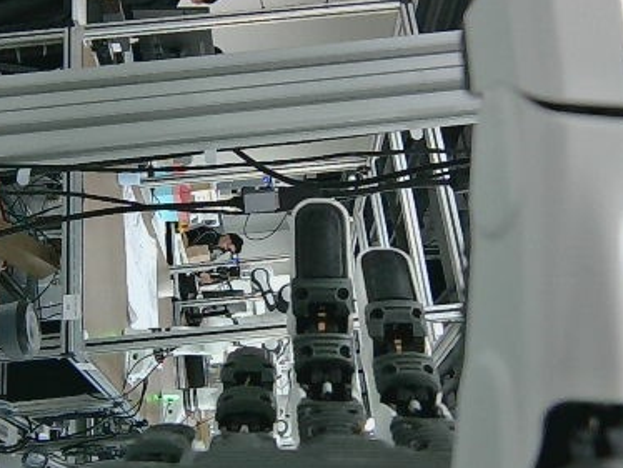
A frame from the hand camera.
I need to know if the spot at pixel (x=608, y=407) is closer than 110 millimetres to the camera. Write 1 for yes and 0 for no. 0
Find which of the spot at pixel (x=568, y=155) and the spot at pixel (x=388, y=342) lies farther from the camera. Tell me briefly. Looks like the spot at pixel (x=388, y=342).
Tell me: the spot at pixel (x=307, y=362) or the spot at pixel (x=478, y=463), which is nearer the camera? Answer in a sentence. That's the spot at pixel (x=478, y=463).
Is the camera closer to the spot at pixel (x=270, y=84) than to the spot at pixel (x=605, y=455)? Write 1 for yes and 0 for no. 0
